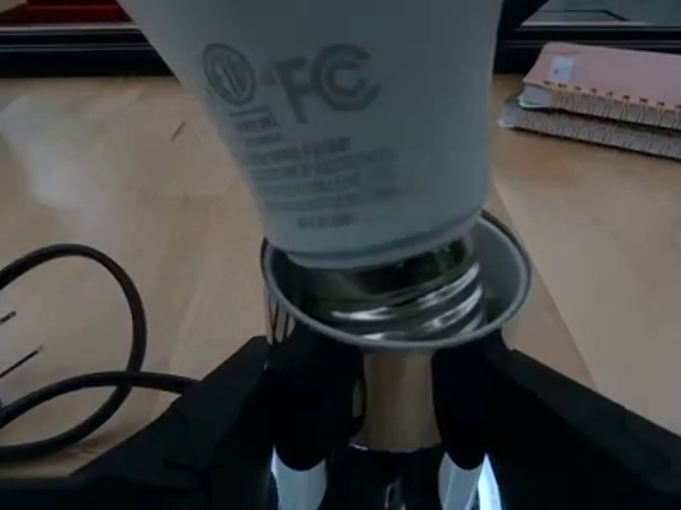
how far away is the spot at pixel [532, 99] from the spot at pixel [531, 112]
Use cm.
Roughly 0.7 centimetres in a straight line.
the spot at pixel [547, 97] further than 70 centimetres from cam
no
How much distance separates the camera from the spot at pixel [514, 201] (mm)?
Roughly 251 millimetres.
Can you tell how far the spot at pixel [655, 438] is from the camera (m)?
0.066 metres.
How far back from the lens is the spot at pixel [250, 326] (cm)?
Close to 18.0 centimetres.
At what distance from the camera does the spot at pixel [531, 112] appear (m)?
Somewhere near 0.312 metres.
